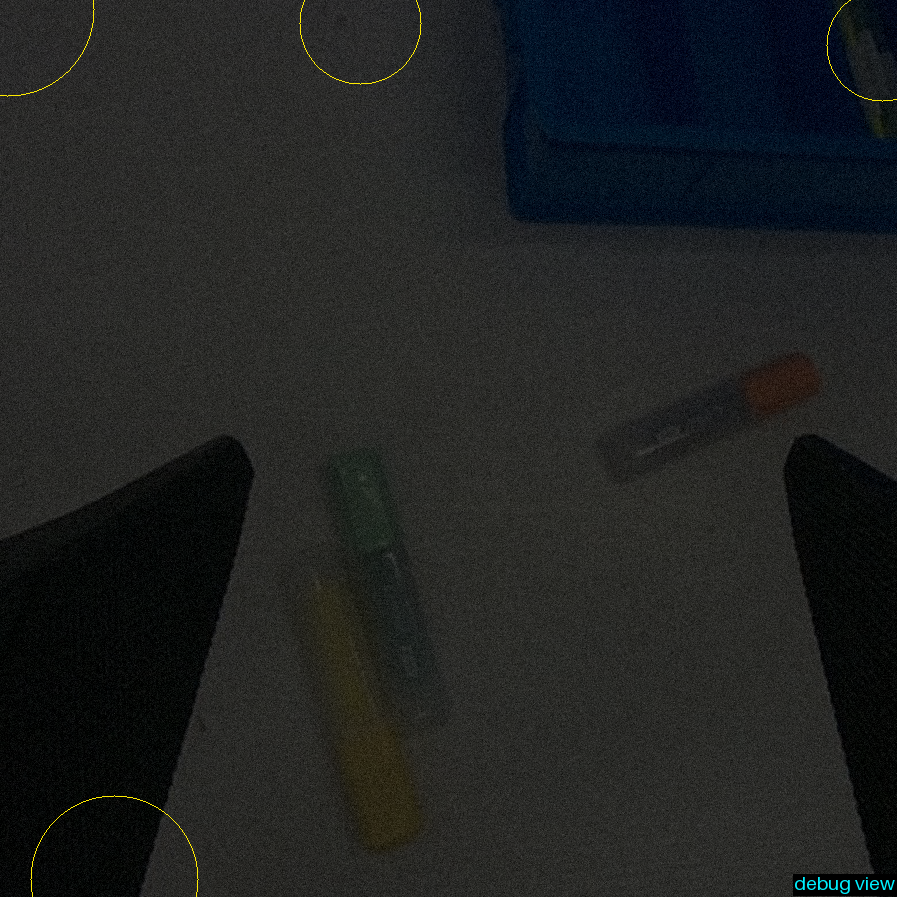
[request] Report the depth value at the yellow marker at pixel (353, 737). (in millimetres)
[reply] 344
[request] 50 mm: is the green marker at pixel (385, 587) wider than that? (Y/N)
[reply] N
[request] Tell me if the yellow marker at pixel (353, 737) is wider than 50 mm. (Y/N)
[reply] N
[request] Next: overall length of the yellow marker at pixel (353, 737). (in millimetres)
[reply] 118
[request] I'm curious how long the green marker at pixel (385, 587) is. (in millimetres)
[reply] 116
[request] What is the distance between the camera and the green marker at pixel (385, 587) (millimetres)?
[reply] 367
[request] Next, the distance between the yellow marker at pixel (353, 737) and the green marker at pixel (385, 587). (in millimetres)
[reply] 57
